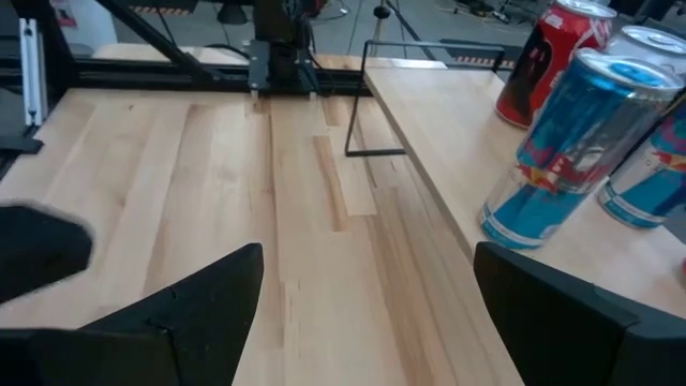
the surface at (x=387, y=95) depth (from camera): 406 millimetres
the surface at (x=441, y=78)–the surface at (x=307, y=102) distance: 271 millimetres
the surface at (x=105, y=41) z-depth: 2067 millimetres
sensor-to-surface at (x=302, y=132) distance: 581 millimetres
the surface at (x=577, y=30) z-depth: 315 millimetres
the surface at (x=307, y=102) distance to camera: 649 millimetres
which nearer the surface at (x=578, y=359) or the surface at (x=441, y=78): the surface at (x=578, y=359)
